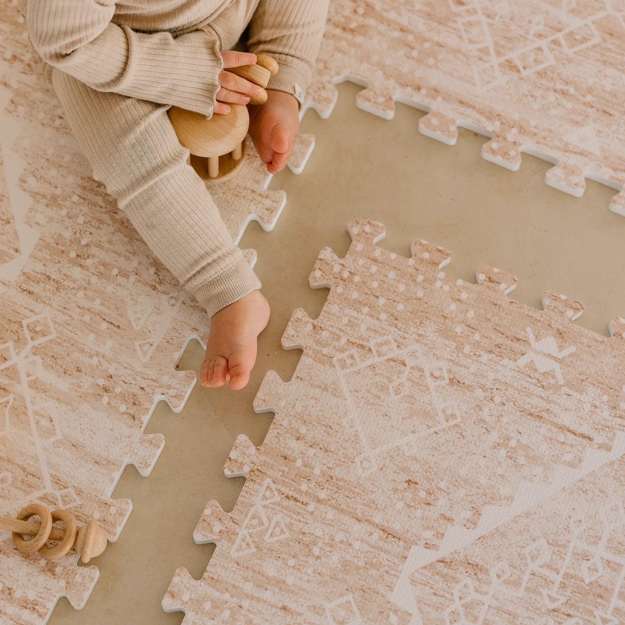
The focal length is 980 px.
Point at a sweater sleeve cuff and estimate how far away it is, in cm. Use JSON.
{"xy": [192, 72], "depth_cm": 86.2}
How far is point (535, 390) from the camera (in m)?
0.91
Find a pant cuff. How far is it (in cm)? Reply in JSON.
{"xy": [227, 287], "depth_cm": 89.8}
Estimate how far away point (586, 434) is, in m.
0.90
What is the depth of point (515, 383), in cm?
90.9
